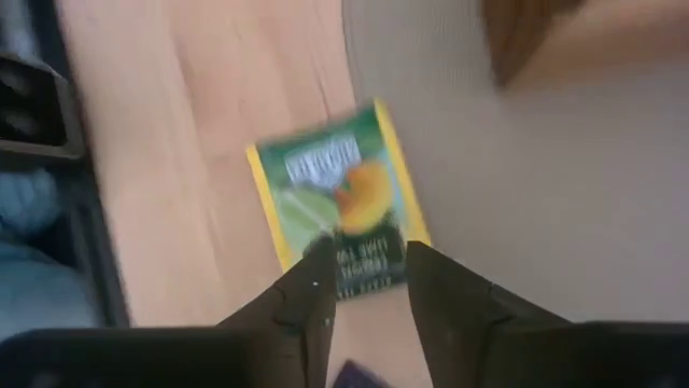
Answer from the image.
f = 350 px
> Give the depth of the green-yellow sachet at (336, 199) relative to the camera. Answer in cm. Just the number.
15.0
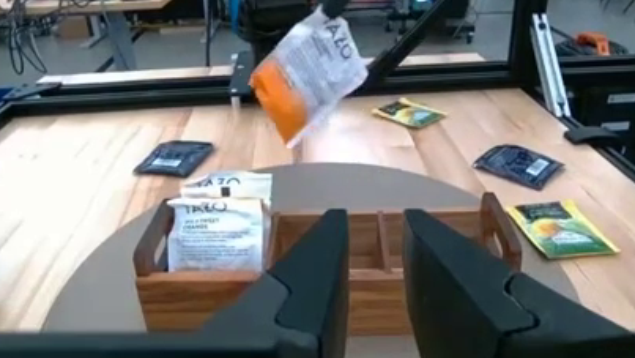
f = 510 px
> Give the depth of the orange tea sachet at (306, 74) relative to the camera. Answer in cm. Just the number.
31.6
